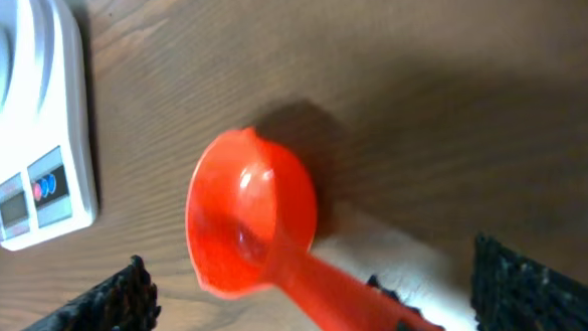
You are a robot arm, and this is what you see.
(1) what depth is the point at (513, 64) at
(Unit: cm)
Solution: 10.8 cm
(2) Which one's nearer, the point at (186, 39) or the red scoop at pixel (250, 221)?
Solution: the red scoop at pixel (250, 221)
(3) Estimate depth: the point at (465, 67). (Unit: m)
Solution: 0.116 m
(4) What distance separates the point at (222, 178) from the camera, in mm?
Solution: 155 mm
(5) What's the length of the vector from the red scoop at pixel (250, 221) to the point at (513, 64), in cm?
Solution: 12.2 cm
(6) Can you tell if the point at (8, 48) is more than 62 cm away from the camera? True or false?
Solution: false
